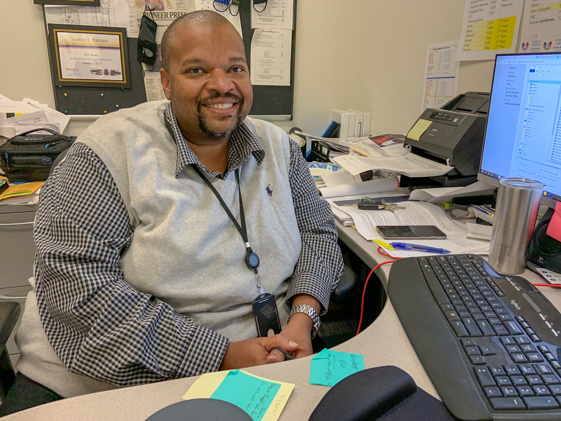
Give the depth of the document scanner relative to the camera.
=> approx. 1281 millimetres
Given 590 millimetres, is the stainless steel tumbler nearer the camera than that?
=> nope
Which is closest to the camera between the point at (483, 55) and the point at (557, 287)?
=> the point at (557, 287)
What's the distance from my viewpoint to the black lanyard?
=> approx. 1021 millimetres
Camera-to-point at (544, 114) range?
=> approx. 972 millimetres
